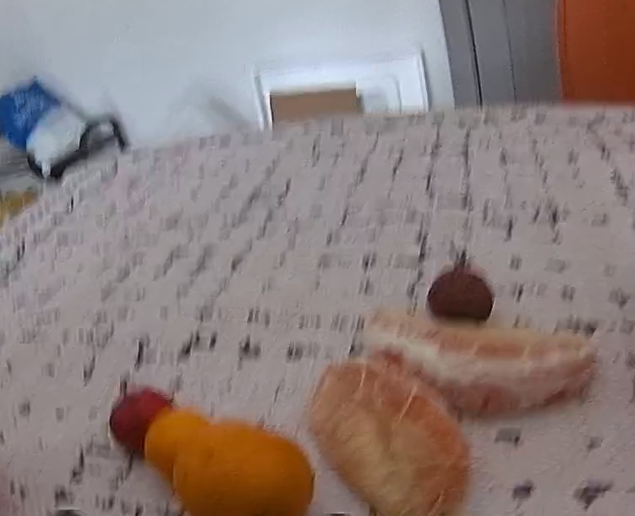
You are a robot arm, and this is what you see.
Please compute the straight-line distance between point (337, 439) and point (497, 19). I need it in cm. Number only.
157.6
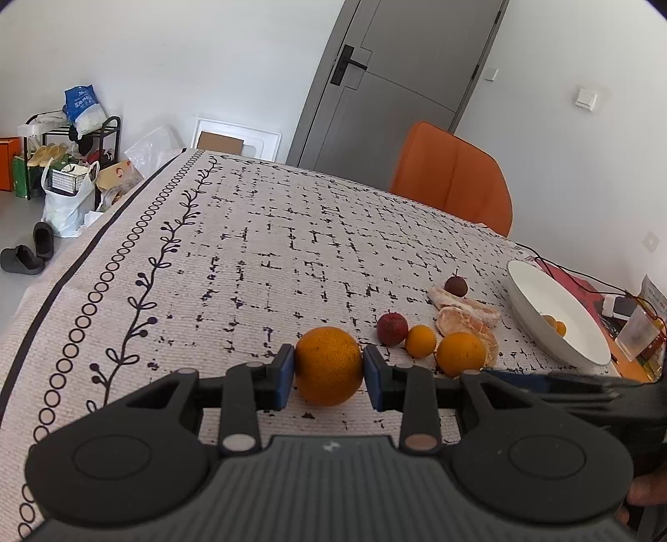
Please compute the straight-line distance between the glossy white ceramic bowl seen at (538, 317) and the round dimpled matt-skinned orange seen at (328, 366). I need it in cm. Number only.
26.7
